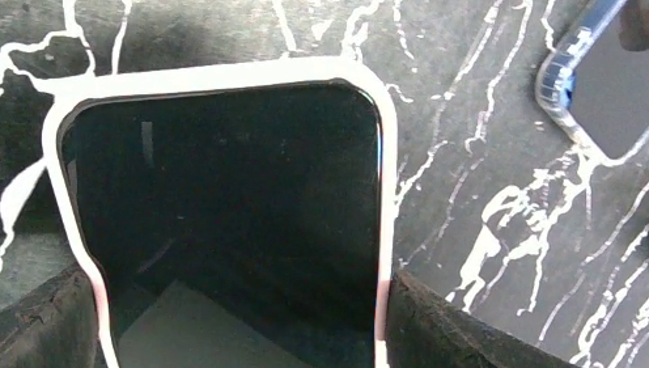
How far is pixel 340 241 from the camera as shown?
136 mm

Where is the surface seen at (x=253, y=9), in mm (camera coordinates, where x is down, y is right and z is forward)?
(-48, -20, 158)

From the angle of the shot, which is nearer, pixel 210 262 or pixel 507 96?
pixel 210 262

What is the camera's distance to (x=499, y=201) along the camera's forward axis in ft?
0.83

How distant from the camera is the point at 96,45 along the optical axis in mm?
140

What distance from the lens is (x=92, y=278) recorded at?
5.09 inches

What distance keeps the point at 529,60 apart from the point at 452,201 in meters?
0.06

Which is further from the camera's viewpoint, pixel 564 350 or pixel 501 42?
pixel 564 350

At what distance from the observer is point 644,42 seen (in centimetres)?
24.1

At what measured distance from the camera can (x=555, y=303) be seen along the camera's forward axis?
0.32 m

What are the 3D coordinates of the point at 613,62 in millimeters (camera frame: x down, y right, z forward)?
(-47, 111, 237)

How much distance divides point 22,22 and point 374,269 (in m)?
0.10

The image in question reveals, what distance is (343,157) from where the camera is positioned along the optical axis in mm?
127

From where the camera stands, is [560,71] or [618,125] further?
[618,125]

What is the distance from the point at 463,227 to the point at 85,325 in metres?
0.17

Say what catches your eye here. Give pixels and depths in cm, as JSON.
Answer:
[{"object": "phone", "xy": [230, 221], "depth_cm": 13.1}]

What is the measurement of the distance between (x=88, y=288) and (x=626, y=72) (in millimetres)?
221

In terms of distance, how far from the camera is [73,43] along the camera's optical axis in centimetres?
13.7
